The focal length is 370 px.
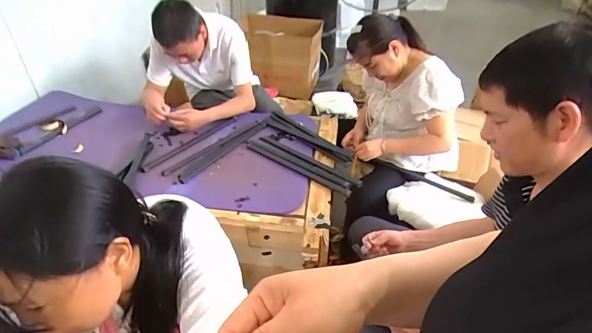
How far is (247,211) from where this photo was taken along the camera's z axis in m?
1.076

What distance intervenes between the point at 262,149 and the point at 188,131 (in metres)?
0.326

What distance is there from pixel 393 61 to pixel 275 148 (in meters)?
0.547

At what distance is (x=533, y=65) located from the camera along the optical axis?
567 millimetres

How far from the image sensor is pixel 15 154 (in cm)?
124.1

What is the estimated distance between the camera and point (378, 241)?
3.198 feet

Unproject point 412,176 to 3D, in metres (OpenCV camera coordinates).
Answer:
(0.446, 0.038, 1.398)

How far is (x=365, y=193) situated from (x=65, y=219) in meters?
1.059

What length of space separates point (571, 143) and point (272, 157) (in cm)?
88.5

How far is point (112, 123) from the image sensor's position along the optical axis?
145.4 centimetres

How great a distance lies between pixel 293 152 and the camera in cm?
131.8

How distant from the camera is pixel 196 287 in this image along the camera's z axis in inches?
21.01

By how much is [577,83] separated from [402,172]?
874 mm

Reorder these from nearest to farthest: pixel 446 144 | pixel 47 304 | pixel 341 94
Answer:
1. pixel 47 304
2. pixel 446 144
3. pixel 341 94

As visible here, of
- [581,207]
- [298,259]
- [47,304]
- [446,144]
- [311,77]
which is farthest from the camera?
[311,77]

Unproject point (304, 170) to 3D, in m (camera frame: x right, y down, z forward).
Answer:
(0.029, 0.013, 1.219)

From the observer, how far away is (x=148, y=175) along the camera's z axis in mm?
1215

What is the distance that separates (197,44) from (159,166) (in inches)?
19.63

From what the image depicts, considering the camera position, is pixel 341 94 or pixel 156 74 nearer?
pixel 156 74

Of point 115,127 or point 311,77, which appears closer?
point 115,127

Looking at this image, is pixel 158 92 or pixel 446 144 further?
pixel 158 92

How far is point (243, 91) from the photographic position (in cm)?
162.3

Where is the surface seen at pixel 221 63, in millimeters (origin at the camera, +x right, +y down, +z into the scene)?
(-342, -475, 1680)
